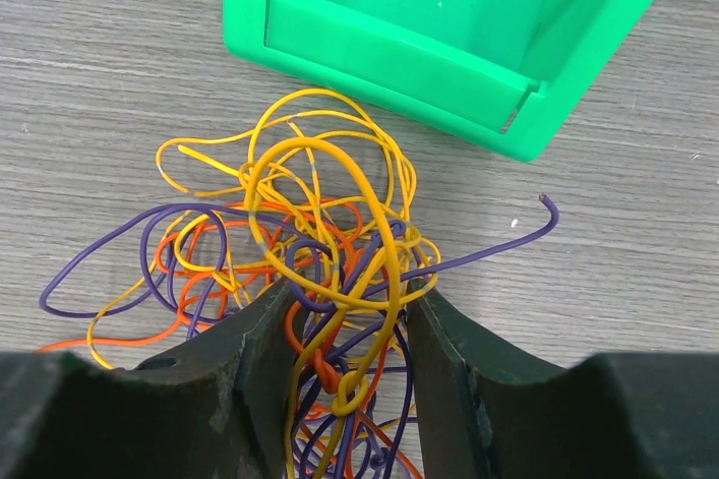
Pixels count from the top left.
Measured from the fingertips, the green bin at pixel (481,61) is 3.4 inches away.
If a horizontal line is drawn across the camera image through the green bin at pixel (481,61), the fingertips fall below it.
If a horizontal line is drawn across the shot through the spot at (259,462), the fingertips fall above it.
